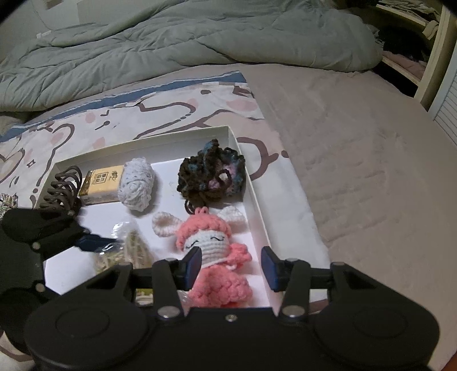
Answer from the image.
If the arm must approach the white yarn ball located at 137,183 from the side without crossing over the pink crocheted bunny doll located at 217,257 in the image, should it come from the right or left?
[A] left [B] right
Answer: A
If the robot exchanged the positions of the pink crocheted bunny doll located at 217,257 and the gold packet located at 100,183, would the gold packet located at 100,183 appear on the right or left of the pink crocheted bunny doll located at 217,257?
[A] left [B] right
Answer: B
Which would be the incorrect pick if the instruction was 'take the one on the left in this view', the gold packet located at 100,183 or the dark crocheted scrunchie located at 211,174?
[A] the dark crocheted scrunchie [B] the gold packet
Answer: A
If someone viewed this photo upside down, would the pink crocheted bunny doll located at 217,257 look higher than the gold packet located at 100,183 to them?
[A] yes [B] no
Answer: A
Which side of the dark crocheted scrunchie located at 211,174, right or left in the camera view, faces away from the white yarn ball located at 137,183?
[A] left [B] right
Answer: B
